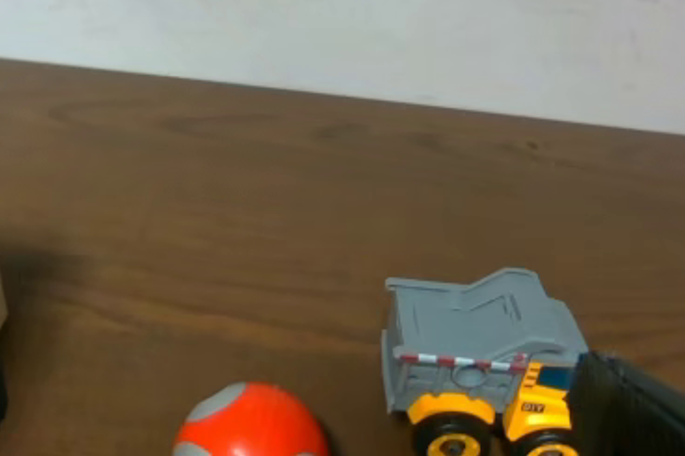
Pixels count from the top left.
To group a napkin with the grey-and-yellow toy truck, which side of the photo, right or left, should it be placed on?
right

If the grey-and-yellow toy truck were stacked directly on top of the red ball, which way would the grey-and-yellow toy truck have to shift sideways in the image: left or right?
left

